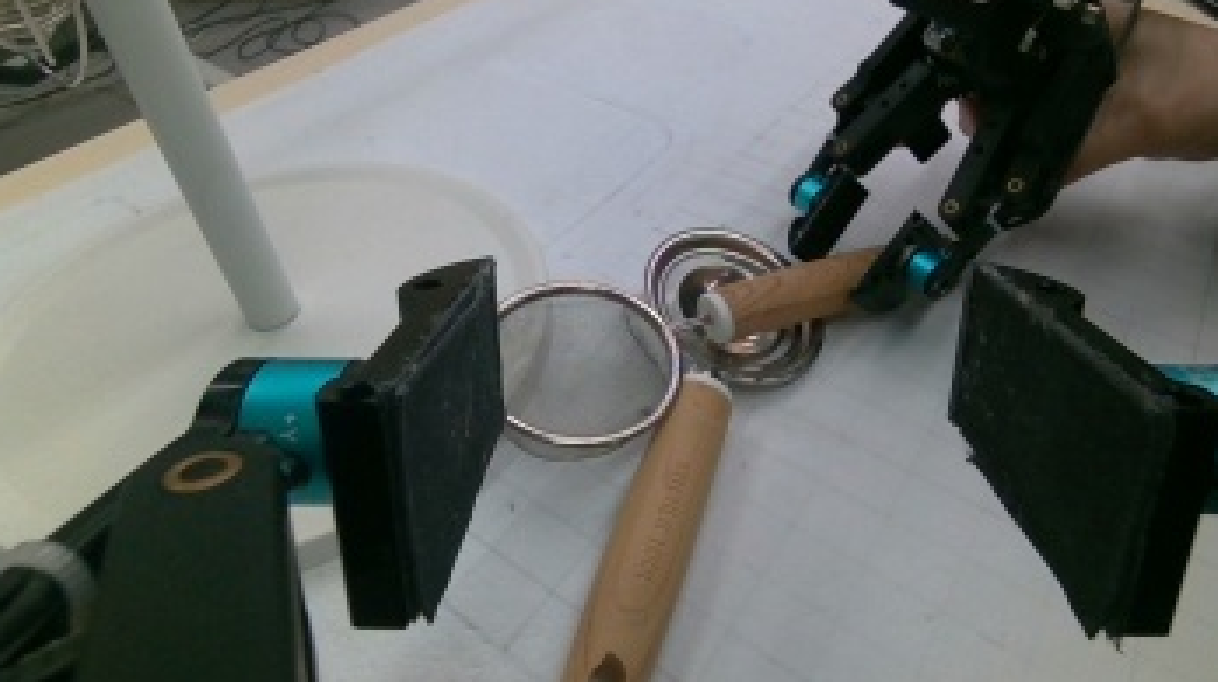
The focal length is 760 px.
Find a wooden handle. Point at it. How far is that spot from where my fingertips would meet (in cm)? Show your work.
Where the fingertips would meet: at (725, 317), depth ≈ 11.2 cm
Wooden handle: at (642, 571), depth ≈ 20.1 cm
Ahead = object depth - fingertip depth = 20.1 - 11.2 = 8.9 cm
Right of the fingertips ≈ -1.3 cm
Down from the fingertips ≈ 7.3 cm
Total distance = √(ahead² + right² + down²) = √(8.9² + (-1.3)² + 7.3²) = 11.6 cm
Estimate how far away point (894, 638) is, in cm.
20.7
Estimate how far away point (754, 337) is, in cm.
27.8
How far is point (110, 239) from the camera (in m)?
0.317
